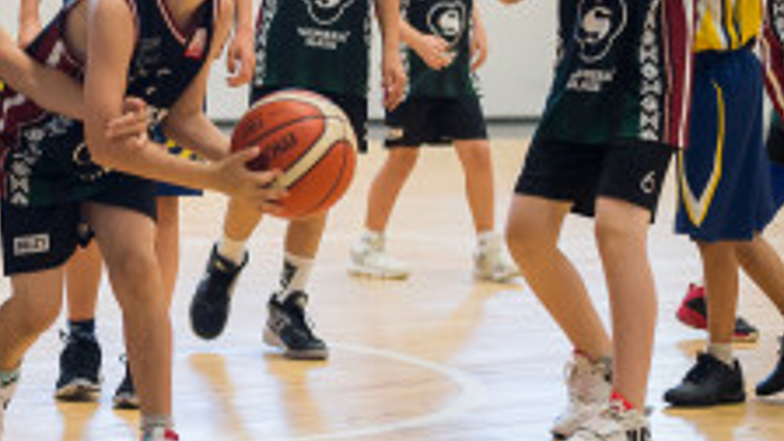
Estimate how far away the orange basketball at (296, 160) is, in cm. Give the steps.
Opposite edges: (294, 89), (294, 220)
Physical span ≈ 24.3 cm
Apparent span = 220 - 89 = 131 px
Focal length ≈ 2030 px
Distance = focal length · physical span / apparent span = 2030 · 24.3 / 131 = 376.6 cm
